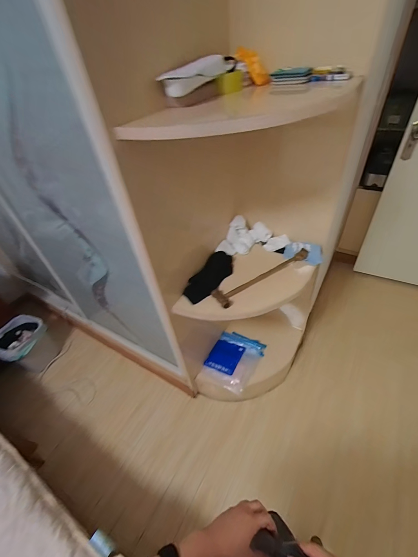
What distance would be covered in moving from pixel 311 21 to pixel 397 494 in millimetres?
1970

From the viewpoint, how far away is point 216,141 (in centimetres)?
104.1

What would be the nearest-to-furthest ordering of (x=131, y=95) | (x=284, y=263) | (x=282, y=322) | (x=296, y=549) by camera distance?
1. (x=296, y=549)
2. (x=131, y=95)
3. (x=284, y=263)
4. (x=282, y=322)

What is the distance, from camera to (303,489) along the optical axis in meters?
1.138

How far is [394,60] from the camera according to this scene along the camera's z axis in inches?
50.99

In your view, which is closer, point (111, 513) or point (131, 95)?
point (131, 95)

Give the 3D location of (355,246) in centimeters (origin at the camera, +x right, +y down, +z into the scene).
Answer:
(109.9, -23.7, 193.2)

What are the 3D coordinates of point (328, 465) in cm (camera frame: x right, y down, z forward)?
(54.6, 85.9, 117.8)

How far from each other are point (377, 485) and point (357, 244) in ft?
4.774

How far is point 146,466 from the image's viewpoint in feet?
4.232

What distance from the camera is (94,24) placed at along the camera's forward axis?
0.515 metres

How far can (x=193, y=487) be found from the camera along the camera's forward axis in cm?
118.4

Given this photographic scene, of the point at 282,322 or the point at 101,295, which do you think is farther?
the point at 282,322

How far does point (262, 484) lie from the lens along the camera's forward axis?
1165 millimetres

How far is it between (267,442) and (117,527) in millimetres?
764

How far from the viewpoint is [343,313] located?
192.7cm

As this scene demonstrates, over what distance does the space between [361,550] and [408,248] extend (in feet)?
5.459

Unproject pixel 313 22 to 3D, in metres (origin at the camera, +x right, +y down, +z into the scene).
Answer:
(0.421, -1.034, 1.038)

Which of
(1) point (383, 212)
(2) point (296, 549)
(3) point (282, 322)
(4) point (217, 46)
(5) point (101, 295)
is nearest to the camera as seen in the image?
(2) point (296, 549)

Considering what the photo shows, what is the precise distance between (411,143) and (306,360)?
133.3cm

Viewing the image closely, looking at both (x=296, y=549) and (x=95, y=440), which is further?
(x=95, y=440)

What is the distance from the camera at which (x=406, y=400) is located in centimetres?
135.3

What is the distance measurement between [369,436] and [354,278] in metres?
1.166
